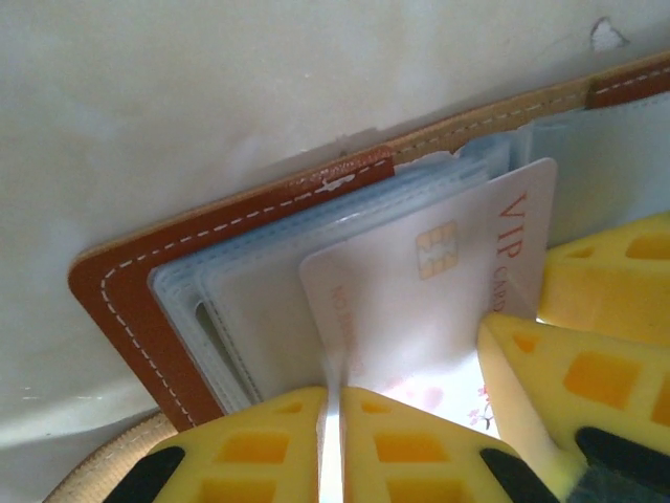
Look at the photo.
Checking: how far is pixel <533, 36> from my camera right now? The camera depth at pixel <533, 36> is 7.6 cm.
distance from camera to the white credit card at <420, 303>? The white credit card at <420, 303> is at a depth of 8.6 cm.
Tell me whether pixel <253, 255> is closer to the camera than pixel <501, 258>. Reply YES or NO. YES
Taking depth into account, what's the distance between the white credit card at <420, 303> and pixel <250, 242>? Between the white credit card at <420, 303> and pixel <250, 242>, the distance is 3.8 cm.
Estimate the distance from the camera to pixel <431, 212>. As far as I can tell, pixel <431, 212> is 7.6 cm from the camera.
